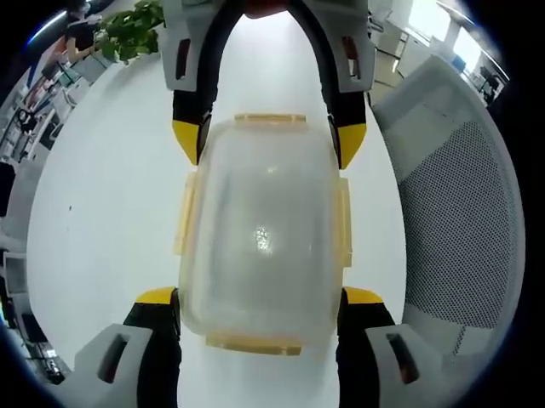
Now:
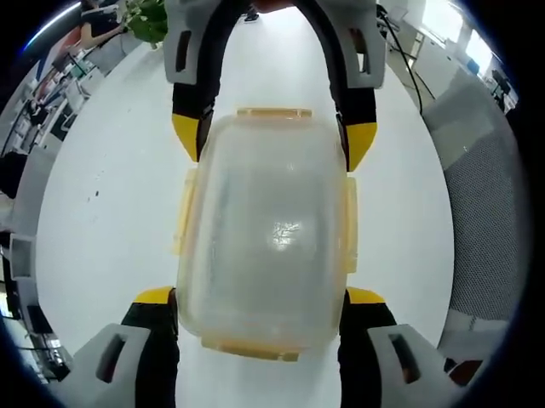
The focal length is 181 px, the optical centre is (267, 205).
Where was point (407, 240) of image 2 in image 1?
hidden
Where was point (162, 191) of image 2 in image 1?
[112, 209]
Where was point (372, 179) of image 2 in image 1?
hidden
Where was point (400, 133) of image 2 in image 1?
hidden
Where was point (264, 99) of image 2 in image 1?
hidden
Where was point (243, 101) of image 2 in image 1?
hidden
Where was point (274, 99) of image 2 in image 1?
hidden
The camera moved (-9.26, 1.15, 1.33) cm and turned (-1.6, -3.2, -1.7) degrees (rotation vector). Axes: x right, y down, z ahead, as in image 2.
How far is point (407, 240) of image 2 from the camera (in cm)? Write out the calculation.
Same point in image 1: hidden, so can't triangulate
Depth: about 15.6 cm
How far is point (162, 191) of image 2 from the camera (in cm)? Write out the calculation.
Same point in image 1: (112, 209)
Lens distortion: too large to triangulate
Depth: about 20.2 cm
